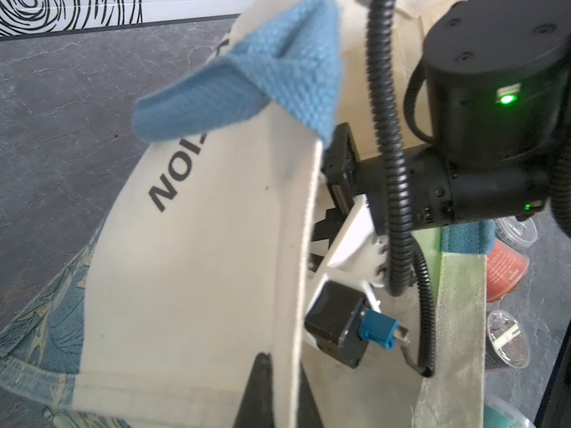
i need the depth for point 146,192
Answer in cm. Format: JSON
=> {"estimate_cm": 13.5}
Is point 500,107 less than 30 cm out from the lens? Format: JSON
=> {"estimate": true}
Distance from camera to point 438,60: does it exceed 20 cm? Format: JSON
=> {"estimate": false}
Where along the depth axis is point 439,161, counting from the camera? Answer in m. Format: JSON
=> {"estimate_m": 0.166}
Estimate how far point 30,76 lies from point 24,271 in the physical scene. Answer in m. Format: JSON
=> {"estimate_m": 0.226}
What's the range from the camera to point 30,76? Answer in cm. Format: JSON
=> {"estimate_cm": 32.5}
